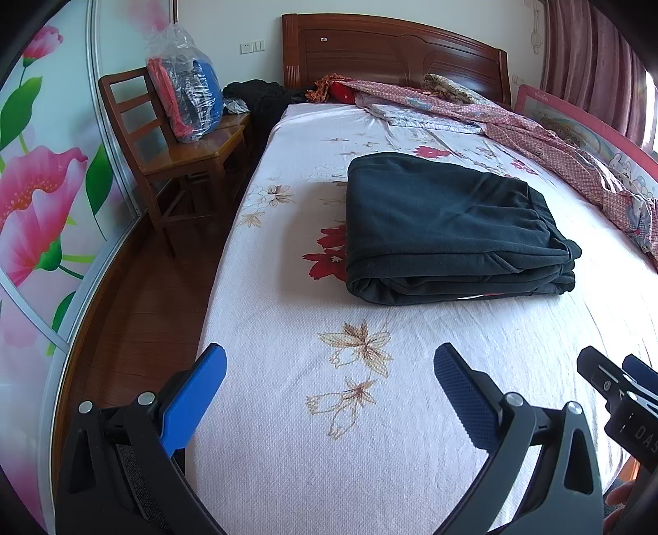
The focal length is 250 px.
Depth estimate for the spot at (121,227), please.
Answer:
93.5cm
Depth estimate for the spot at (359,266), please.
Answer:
20.0cm
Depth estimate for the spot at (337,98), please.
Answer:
102.7cm
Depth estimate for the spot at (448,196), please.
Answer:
27.4cm
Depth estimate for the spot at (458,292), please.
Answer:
21.3cm
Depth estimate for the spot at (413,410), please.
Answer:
15.9cm
